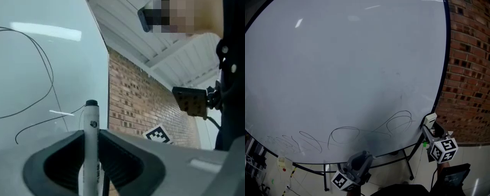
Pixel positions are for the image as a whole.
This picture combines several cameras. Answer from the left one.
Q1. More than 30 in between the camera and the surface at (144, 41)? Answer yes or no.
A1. Yes

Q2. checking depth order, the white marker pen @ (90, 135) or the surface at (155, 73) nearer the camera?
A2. The white marker pen @ (90, 135)

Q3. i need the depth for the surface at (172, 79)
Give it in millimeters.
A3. 2791 mm

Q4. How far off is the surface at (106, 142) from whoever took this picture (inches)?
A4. 4.0 in

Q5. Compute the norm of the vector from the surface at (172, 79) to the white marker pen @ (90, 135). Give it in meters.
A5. 3.057 m

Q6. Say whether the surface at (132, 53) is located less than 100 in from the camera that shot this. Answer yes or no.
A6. Yes

